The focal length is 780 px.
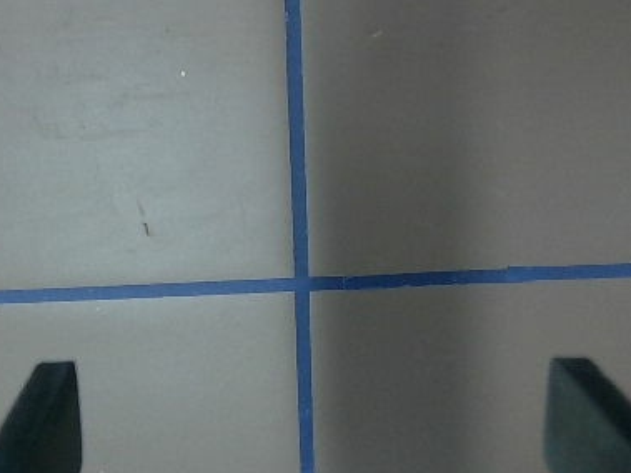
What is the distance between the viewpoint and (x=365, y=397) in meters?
0.56

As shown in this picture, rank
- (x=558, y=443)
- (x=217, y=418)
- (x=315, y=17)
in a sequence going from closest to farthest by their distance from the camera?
(x=558, y=443) → (x=315, y=17) → (x=217, y=418)

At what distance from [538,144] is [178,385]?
11.59 inches

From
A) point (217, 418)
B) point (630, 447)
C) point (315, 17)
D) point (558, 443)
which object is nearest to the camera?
point (630, 447)

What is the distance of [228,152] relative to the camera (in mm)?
501

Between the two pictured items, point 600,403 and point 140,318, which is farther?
point 140,318

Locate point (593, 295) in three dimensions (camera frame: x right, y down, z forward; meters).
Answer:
(0.187, 0.039, 0.547)

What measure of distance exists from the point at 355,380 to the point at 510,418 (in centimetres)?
11.4

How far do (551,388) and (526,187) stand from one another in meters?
0.39

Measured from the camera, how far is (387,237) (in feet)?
1.73

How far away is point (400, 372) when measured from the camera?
559 millimetres

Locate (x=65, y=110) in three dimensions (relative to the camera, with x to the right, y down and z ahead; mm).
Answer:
(-160, -80, 486)

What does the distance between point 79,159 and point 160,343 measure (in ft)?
0.46

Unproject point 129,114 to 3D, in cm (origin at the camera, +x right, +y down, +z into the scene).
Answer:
(-12.0, -7.8, 48.9)

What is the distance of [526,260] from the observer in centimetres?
53.6

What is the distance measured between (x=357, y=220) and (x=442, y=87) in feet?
0.34

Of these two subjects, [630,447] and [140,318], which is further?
[140,318]

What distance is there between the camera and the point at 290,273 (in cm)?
53.1

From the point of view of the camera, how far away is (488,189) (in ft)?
1.70

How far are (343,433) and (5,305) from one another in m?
0.26

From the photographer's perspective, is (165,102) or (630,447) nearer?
(630,447)

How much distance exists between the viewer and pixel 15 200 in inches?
19.84

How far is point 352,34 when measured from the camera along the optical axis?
0.48 metres
